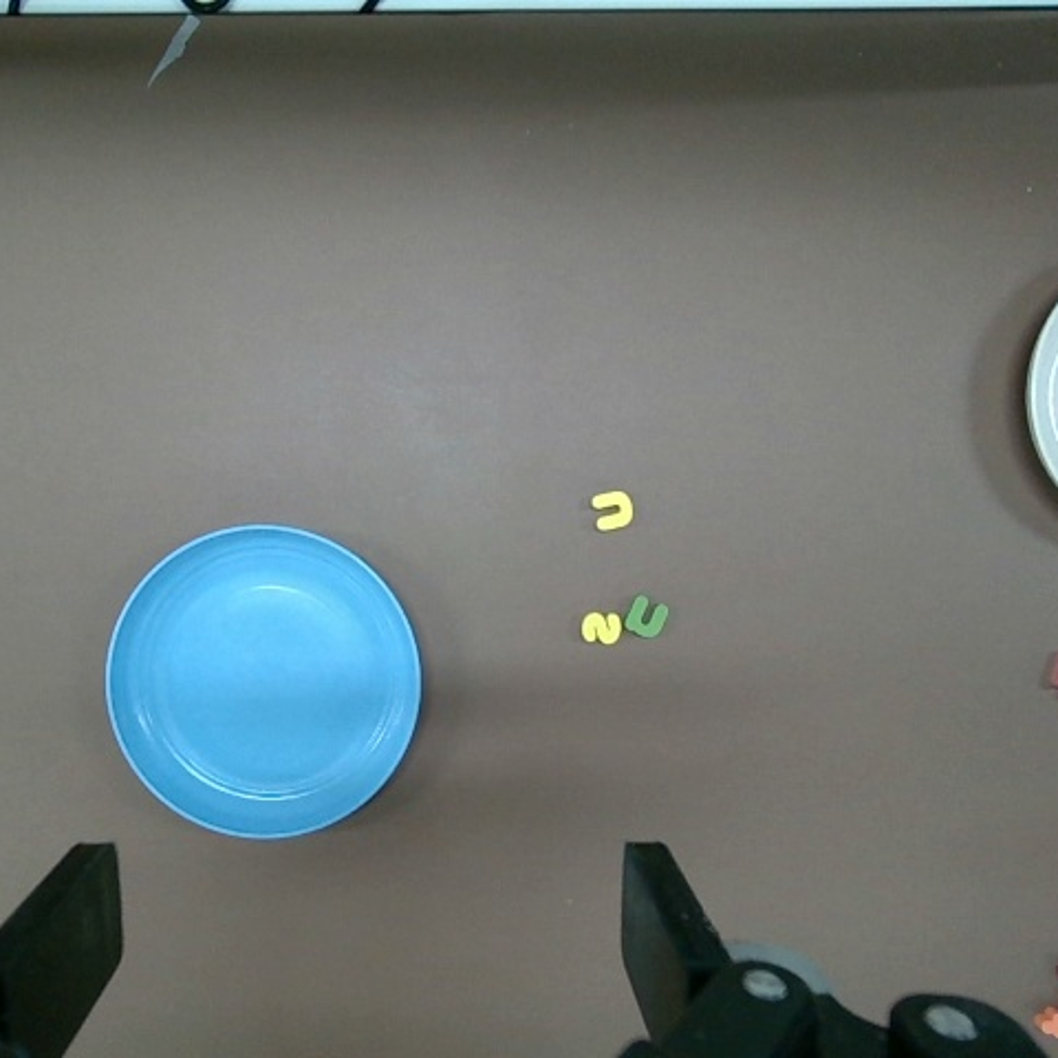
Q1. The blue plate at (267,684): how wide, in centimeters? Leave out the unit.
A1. 20.0

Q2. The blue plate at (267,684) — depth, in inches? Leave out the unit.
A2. 21.9

